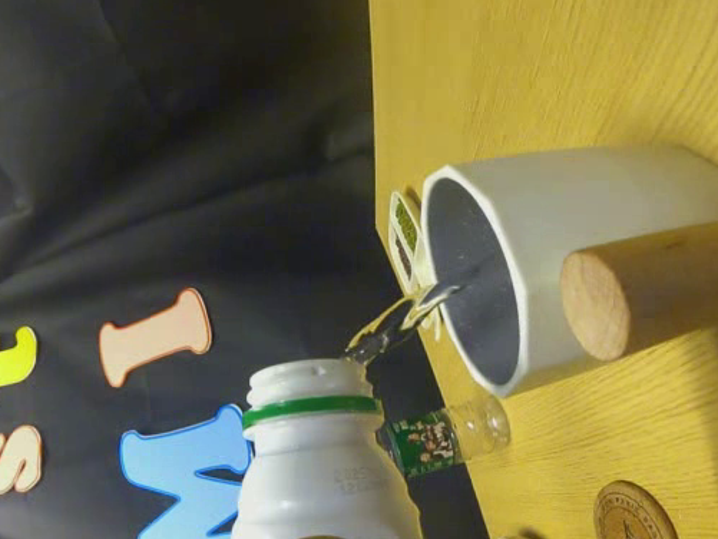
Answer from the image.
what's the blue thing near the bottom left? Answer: it's a big blue cut-out letter, which looks like an m or w.
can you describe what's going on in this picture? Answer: clear liquid is being poured from a white bottle into a pale pot with a dark inside and a wooden handle, and the whole view is turned sideways. there's a yellowish wood-grain surface on the right and a dark backdrop with colourful letters on the left. a clear plastic bottle with a green label and a round wooden disc are also around.
How far is the wooden handle located at 691,275 from where the picture was taken? Roughly is fine. Answer: 61 mm.
Which lies at a shorter distance from the camera: the white cup located at 562,224 or the round brown coaster located at 635,536? Answer: The white cup.
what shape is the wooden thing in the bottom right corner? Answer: it's a flat, round disc.
Less than 60 mm from the camera: is that where the point at 553,162 is? Write 1 for yes and 0 for no. Answer: 0
